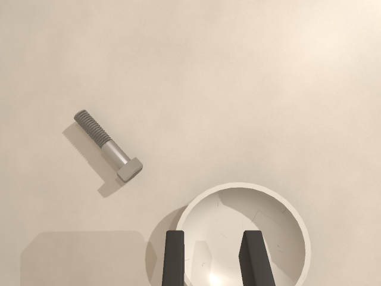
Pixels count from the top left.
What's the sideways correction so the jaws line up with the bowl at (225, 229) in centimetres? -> Right 1.2 cm.
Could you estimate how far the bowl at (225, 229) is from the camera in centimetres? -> 16.1 cm.
